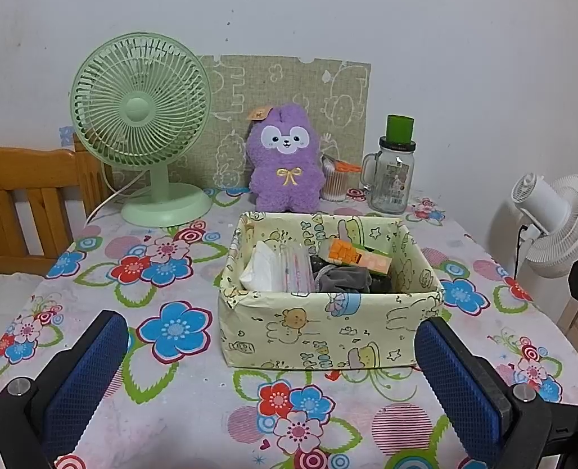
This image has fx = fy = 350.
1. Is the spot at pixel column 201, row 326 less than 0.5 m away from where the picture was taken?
yes
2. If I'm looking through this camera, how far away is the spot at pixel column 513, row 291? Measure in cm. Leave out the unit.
43.5
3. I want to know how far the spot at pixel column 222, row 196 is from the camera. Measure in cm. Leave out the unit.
69.5
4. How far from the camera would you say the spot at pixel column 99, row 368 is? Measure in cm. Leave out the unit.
8.4
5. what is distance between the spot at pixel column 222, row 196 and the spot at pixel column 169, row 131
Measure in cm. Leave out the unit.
24.0
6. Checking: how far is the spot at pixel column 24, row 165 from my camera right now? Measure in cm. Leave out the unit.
61.2
